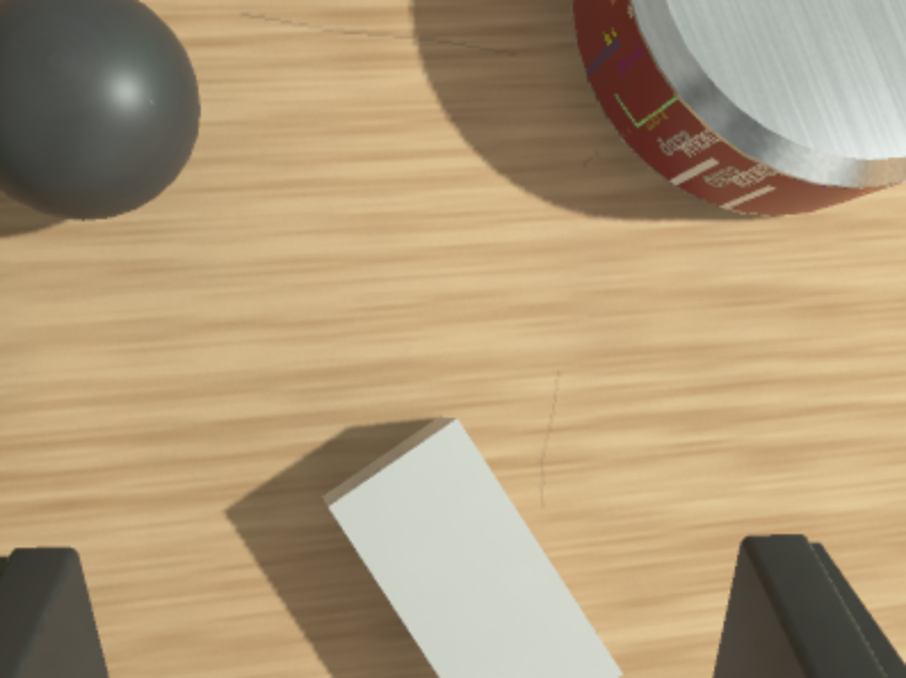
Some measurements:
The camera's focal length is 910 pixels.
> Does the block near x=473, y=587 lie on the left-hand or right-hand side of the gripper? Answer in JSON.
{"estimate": "right"}
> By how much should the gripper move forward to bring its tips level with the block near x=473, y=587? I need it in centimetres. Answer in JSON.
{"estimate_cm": 5.0}
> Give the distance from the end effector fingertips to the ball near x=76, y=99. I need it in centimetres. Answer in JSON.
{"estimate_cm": 9.2}
